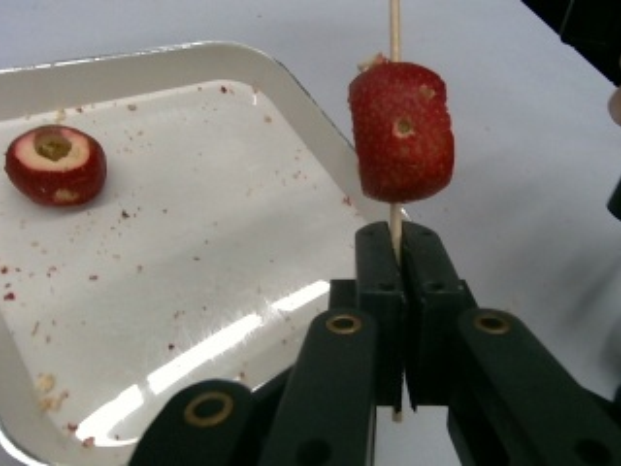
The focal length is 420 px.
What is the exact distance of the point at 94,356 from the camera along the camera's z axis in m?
0.136

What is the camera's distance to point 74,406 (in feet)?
0.421

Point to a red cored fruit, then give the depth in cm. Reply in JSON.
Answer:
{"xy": [402, 133], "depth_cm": 6.7}

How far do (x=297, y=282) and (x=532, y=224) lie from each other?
0.486 ft

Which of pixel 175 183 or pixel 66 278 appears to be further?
pixel 175 183

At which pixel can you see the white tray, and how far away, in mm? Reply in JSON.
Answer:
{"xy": [229, 57], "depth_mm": 212}

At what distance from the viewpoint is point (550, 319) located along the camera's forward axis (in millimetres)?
196

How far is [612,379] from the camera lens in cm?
18.6

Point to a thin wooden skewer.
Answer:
(394, 30)

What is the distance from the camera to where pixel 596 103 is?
337 millimetres

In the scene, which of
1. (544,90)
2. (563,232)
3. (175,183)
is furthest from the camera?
(544,90)

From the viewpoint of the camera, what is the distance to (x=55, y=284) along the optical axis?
0.145 meters

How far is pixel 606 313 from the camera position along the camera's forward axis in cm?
20.8

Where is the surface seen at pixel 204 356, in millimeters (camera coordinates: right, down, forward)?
(-35, 41, 144)

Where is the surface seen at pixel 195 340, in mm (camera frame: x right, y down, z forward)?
(-39, 37, 146)

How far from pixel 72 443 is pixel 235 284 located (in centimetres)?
6.7

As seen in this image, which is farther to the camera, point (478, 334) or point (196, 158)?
point (196, 158)

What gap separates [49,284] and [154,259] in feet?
0.106

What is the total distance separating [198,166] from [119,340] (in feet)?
0.259

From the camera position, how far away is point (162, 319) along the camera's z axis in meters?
0.147
